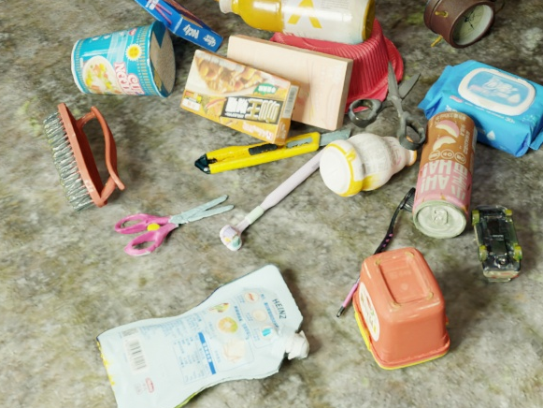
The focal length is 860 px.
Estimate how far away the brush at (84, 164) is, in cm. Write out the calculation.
Edge pixels: (64, 103), (97, 206)
Real size across the view ≈ 12.2 cm
Size in the image = √((97 - 64)² + (206 - 103)²) = 108 px
Depth = focal length × real size / size in the image = 860 × 12.2 / 108 = 97.1 cm
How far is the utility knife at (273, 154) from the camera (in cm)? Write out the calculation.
Edge pixels: (195, 165), (351, 134)
Real size across the view ≈ 18.7 cm
Size in the image = √((351 - 195)² + (165 - 134)²) = 159 px
Depth = focal length × real size / size in the image = 860 × 18.7 / 159 = 101.1 cm
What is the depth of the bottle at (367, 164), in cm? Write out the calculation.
Edge pixels: (321, 177), (415, 151)
Real size across the view ≈ 10.8 cm
Size in the image = √((415 - 321)² + (177 - 151)²) = 98 px
Depth = focal length × real size / size in the image = 860 × 10.8 / 98 = 94.8 cm
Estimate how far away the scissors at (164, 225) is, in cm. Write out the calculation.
Edge pixels: (116, 231), (234, 206)
Real size across the view ≈ 13.2 cm
Size in the image = √((234 - 116)² + (231 - 206)²) = 121 px
Depth = focal length × real size / size in the image = 860 × 13.2 / 121 = 93.8 cm
